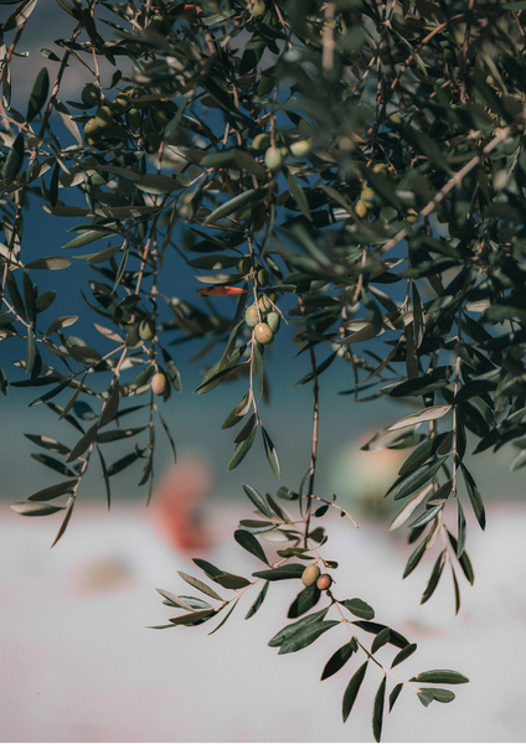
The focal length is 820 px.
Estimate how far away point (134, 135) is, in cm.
73.8
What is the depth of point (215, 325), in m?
0.895
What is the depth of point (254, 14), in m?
0.630
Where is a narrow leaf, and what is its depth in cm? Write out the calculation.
Position in the image: (352, 691)
Endpoints: (344, 722), (366, 661)
Size in pixels = √((366 - 344)² + (722 - 661)²) = 65 px
Real size ≈ 5.3 cm
Distance = focal length × real size / size in pixels = 820 × 5.3 / 65 = 66.9 cm
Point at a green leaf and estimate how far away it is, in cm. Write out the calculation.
Position in the image: (421, 417)
Endpoints: (388, 428), (450, 406)
Size in pixels = √((450 - 388)² + (428 - 406)²) = 66 px
Real size ≈ 5.4 cm
Distance = focal length × real size / size in pixels = 820 × 5.4 / 66 = 67.1 cm
